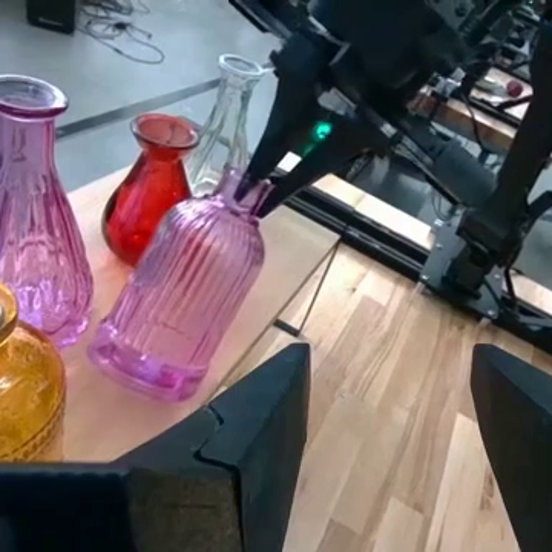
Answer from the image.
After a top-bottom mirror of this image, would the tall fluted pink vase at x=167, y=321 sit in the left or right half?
left
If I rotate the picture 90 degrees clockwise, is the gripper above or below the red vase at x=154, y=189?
below
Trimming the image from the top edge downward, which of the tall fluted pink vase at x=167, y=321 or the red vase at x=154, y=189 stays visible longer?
the tall fluted pink vase
